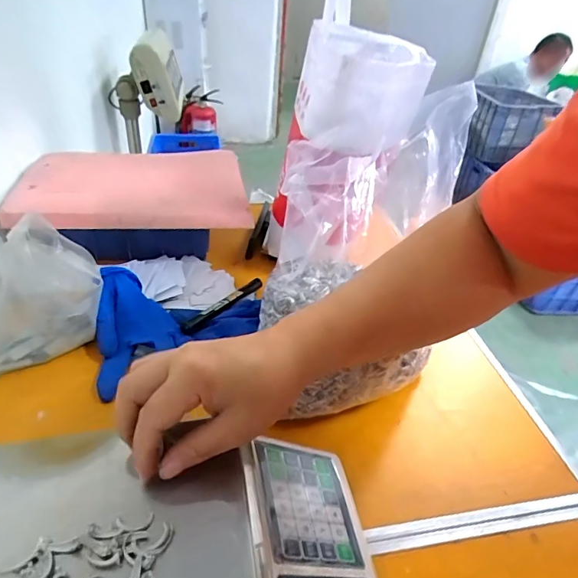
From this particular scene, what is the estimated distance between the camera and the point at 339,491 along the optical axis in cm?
35.5

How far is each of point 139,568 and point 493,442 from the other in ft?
1.240

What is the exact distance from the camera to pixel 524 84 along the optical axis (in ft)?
6.744

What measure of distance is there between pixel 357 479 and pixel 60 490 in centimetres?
25.4

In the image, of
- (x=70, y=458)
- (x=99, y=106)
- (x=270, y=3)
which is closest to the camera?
(x=70, y=458)

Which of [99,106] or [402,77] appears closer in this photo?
[402,77]

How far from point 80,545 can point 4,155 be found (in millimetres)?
1315

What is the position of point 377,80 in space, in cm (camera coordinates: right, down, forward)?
(9.5, -22.3, 46.1)

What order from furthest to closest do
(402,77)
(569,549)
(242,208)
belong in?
1. (242,208)
2. (402,77)
3. (569,549)

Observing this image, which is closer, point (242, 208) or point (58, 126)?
point (242, 208)

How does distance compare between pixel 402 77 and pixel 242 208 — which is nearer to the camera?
pixel 402 77

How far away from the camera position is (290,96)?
8.645 ft

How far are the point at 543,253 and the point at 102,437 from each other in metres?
0.317

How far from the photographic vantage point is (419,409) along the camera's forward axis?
49.1cm

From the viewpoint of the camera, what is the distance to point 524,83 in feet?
6.732

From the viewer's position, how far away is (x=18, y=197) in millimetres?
556

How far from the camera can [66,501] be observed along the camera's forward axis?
0.878 feet

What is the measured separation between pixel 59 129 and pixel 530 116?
1.770 m

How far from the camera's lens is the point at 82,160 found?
0.671 m

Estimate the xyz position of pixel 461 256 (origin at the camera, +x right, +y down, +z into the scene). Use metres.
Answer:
(0.119, -0.022, 0.301)

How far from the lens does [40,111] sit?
112.1 centimetres

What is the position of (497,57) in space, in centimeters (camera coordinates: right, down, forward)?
(101.0, -112.2, 209.5)

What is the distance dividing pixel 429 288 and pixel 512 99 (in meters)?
2.191
